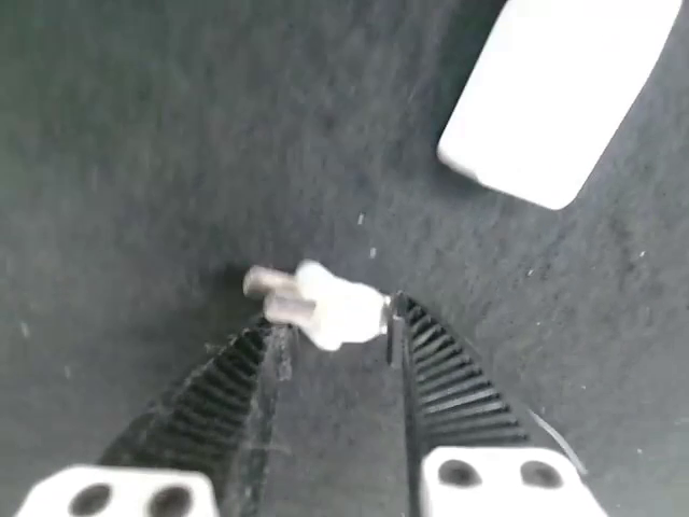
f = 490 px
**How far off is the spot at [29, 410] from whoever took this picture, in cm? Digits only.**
11.8

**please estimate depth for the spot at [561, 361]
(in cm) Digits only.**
18.0

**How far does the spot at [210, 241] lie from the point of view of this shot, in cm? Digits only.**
11.2

